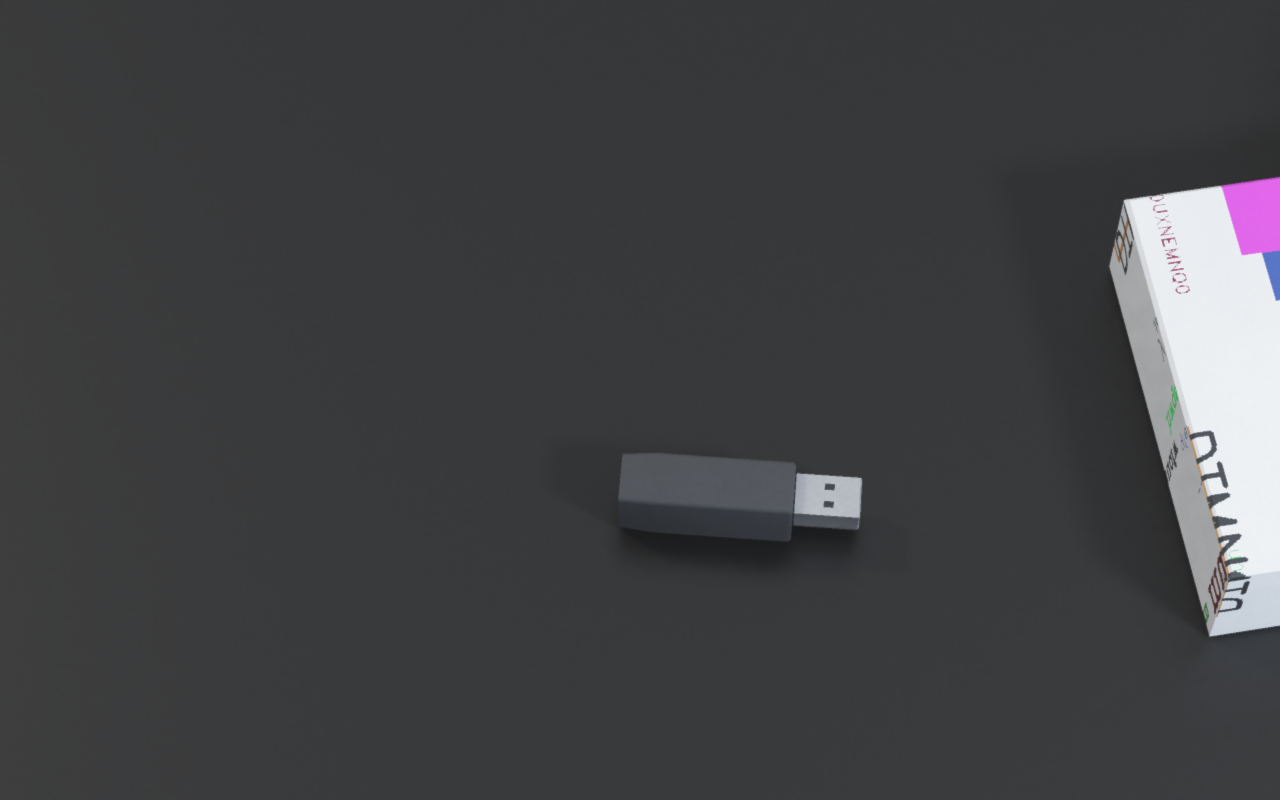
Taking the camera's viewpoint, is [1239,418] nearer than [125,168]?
Yes

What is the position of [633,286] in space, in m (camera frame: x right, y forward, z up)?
(-0.001, 0.669, 0.021)

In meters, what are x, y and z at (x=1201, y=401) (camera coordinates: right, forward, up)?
(0.099, 0.628, 0.000)

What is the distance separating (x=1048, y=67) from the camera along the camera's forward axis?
2.273 ft

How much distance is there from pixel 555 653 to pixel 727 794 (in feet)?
0.133

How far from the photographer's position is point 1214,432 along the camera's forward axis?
2.052 ft

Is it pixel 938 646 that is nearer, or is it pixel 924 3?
pixel 938 646

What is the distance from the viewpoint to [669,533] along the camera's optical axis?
2.111 ft

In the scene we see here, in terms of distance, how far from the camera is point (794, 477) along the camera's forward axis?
25.04 inches

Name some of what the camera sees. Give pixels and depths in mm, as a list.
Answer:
- plug (731, 497): 634 mm

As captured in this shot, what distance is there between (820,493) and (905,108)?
9.1 centimetres

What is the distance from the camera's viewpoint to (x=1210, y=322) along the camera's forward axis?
636mm

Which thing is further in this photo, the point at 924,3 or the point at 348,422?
the point at 924,3

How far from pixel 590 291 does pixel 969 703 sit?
0.354ft

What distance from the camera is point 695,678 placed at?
631mm

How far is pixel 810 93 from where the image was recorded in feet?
2.264

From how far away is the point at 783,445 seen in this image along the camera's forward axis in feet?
2.142

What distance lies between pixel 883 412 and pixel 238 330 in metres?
0.121
